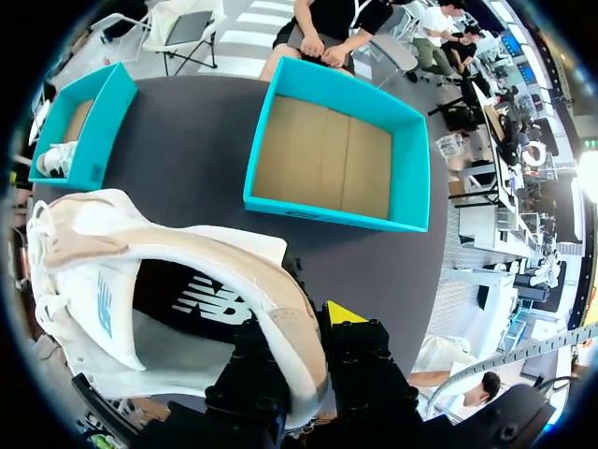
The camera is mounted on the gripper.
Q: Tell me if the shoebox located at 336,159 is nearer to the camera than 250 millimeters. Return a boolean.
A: False
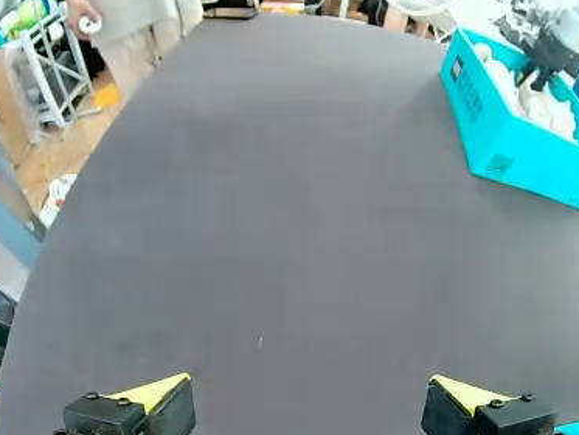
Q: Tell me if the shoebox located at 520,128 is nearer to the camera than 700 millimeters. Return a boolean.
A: True
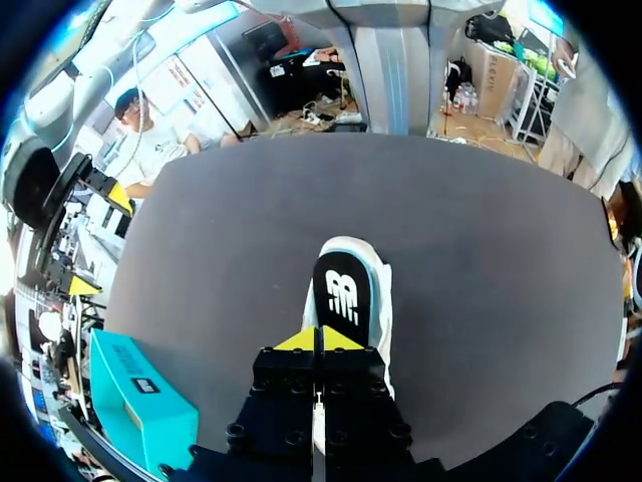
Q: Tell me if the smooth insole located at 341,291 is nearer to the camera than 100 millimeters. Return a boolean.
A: False
